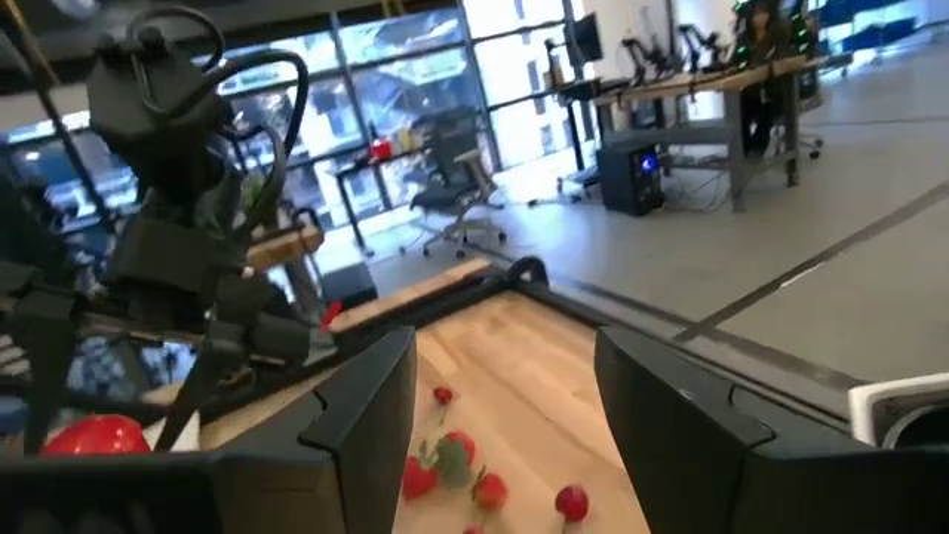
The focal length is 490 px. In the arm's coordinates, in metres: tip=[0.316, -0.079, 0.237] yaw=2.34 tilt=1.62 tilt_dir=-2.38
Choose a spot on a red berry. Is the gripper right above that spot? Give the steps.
Red berry: at (571, 503)
Spot straight below the gripper: below the image
Gap right in the image ≈ 0.005 m
Gap up in the image ≈ 0.182 m
Image right, in the arm's axes = (cos(yaw), sin(yaw)) = (cos(2.34), sin(2.34)) = (-0.696, 0.718)
Image up, in the arm's axes = (-sin(yaw), cos(yaw)) = (-0.718, -0.696)
Move = gap right × image right + gap up × image up = 0.005 × (-0.696, 0.718) + 0.182 × (-0.718, -0.696) = (-0.134, -0.123) m
Target = tip + move = (0.316, -0.079) + (-0.134, -0.123) = (0.182, -0.202) m
Distance to move = √((-0.134)² + (-0.123)²) = 0.182 m
Lined up (within 0.02 m)? 0.182 ≥ 0.02, so no
